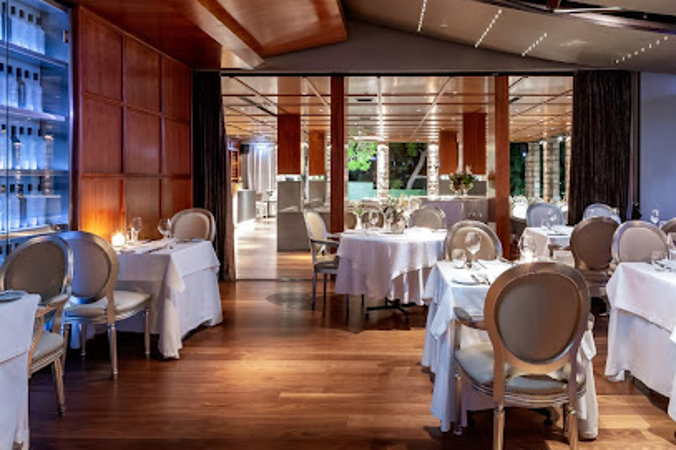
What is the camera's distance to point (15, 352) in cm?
302

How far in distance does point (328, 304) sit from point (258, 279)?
6.31ft

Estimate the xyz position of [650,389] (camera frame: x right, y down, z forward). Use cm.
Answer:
(209, 109, 404)

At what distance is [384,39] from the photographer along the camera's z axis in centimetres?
803

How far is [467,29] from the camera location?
7.15m

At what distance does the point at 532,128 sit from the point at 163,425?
12819mm

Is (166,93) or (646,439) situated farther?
(166,93)

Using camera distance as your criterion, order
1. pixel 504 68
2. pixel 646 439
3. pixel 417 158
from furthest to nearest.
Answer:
1. pixel 417 158
2. pixel 504 68
3. pixel 646 439

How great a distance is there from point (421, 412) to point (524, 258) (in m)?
1.12

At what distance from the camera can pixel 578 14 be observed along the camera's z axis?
5971mm

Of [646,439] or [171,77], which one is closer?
[646,439]

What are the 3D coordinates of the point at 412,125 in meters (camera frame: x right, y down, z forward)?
(1.76, -2.34, 13.94)

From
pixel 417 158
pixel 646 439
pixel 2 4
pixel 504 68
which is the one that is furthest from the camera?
pixel 417 158

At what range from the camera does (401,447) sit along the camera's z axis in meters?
3.27

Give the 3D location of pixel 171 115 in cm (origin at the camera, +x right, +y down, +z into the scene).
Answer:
(-201, -134, 737)

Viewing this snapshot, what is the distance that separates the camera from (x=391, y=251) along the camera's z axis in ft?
19.5

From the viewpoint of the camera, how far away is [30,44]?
464cm

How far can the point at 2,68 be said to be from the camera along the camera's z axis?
177 inches

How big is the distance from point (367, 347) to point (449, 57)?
14.8 ft

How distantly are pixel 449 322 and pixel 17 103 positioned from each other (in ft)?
11.6

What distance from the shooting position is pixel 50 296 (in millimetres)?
3749

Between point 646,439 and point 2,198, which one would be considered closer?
point 646,439

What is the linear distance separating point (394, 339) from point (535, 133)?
1222cm
